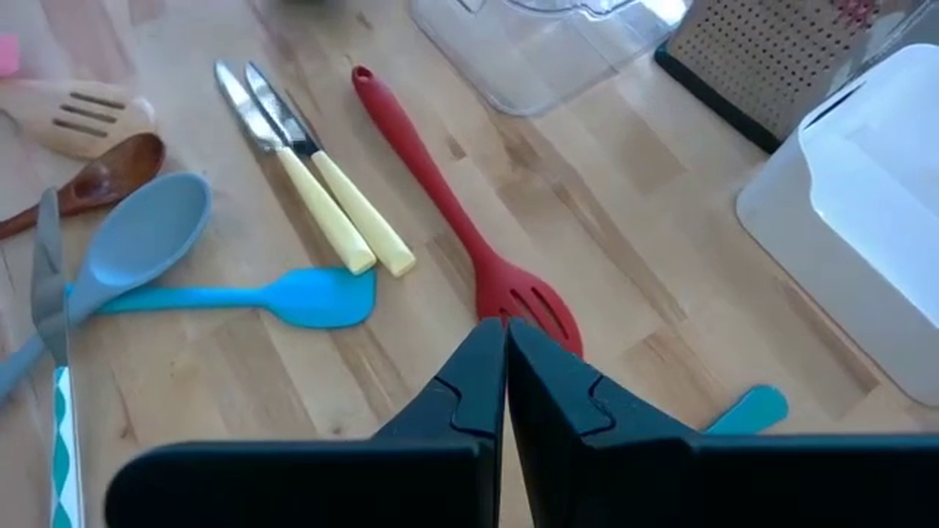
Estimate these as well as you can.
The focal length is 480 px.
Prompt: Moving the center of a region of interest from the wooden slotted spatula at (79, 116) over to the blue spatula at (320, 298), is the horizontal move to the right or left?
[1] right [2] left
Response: 1

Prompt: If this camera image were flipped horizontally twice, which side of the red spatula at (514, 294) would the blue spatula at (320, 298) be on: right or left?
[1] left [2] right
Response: 1

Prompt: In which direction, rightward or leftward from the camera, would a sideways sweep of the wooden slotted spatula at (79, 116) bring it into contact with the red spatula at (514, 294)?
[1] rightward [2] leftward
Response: 1

